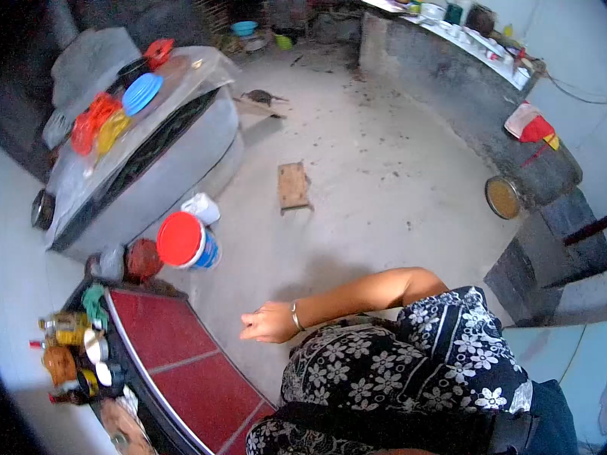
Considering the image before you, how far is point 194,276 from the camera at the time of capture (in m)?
1.410

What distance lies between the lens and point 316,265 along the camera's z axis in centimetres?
139.5

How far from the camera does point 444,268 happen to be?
1305 millimetres

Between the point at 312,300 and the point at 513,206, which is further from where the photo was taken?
the point at 513,206

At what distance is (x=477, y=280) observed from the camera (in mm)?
1231

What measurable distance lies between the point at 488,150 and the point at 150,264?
8.441ft

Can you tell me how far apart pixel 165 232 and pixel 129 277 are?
1.375 feet

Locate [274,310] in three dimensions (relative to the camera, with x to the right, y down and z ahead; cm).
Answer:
(-5.4, 14.7, 39.2)

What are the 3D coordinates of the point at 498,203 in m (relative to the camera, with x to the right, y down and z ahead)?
(1.494, -0.181, 1.328)

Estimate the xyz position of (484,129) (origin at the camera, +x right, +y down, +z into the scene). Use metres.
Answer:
(1.391, -0.774, 1.289)

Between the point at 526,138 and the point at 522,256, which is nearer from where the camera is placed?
the point at 526,138

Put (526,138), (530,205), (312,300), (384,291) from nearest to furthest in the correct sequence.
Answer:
1. (384,291)
2. (312,300)
3. (526,138)
4. (530,205)

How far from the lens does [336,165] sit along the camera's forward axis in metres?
1.600

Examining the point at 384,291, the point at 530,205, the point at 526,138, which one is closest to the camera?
the point at 384,291

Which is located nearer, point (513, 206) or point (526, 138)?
point (526, 138)

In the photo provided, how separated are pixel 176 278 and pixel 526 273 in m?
2.671

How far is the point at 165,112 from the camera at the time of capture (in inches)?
33.32

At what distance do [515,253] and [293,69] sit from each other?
8.507 feet

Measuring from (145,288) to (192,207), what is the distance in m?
0.643

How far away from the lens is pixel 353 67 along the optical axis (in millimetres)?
1845

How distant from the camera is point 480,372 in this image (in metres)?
0.114

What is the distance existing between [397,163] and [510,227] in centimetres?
106.5

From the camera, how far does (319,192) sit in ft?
5.027
